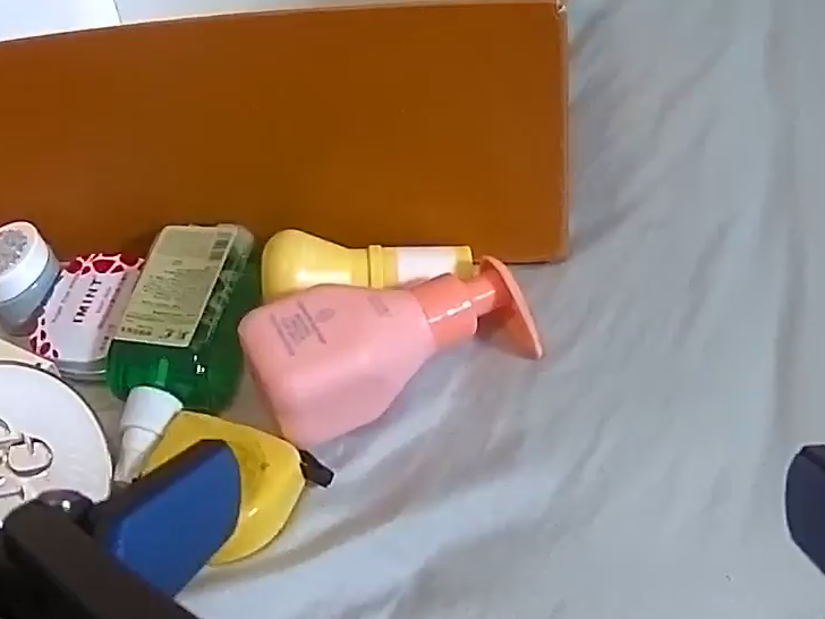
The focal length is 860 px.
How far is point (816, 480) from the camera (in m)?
0.118
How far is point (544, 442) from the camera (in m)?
0.289
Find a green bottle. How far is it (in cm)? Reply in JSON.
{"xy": [175, 355], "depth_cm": 29.5}
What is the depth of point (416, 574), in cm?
25.4
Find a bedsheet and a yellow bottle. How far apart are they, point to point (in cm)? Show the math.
Bedsheet: at (747, 298), depth ≈ 33.6 cm
Yellow bottle: at (294, 263), depth ≈ 31.4 cm
Gap in the image plane ≈ 17.6 cm
Depth gap = 33.6 - 31.4 = 2.2 cm
Straight-line distance = sqrt(gap in the image plane^2 + depth gap^2) = sqrt(17.6^2 + 2.2^2) = 17.7 cm
